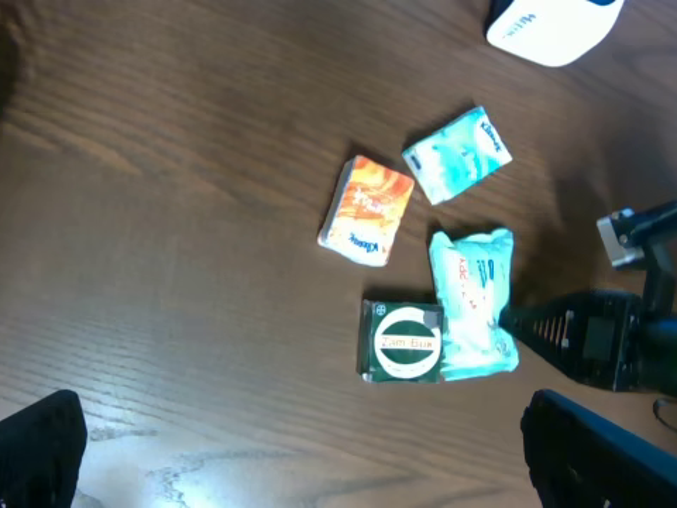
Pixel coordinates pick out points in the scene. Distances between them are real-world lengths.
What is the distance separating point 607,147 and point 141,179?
1.401 ft

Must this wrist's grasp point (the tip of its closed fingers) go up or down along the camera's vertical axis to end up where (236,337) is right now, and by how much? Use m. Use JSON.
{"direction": "down", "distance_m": 0.031}

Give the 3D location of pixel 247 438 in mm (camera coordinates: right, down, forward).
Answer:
(-71, 143, 349)

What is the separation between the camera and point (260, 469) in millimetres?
351

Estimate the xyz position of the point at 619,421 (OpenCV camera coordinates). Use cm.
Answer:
(26.7, 16.0, 45.7)

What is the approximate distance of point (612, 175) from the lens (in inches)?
18.19

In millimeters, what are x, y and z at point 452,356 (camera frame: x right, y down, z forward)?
(90, 82, 376)

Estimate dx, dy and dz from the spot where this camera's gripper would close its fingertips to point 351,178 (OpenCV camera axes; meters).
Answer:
(0.018, -0.091, 0.256)

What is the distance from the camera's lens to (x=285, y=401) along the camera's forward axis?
35.9 centimetres

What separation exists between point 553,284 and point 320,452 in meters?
0.259

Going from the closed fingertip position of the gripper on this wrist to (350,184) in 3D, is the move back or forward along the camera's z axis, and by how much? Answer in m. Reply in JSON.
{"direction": "forward", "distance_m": 0.256}

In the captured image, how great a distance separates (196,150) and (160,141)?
2.8 cm

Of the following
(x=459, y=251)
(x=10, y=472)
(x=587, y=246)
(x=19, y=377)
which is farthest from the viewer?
(x=587, y=246)

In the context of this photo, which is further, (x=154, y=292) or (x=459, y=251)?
(x=459, y=251)

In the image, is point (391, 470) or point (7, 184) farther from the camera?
point (391, 470)

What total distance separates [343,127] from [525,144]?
174mm

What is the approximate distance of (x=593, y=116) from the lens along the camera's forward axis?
17.98 inches

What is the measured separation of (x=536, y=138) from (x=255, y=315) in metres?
0.301

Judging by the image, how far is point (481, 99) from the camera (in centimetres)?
42.0

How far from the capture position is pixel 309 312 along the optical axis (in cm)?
36.7

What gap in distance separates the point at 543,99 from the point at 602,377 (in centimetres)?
25.8

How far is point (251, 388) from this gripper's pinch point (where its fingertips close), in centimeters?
27.2

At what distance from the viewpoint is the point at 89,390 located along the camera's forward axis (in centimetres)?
31.5

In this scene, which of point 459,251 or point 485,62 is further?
point 485,62

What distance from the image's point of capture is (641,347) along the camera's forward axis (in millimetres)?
318

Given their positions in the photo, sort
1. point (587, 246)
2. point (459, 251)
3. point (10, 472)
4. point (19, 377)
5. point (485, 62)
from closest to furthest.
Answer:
1. point (10, 472)
2. point (19, 377)
3. point (459, 251)
4. point (485, 62)
5. point (587, 246)

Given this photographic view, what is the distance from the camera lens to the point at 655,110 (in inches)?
18.90
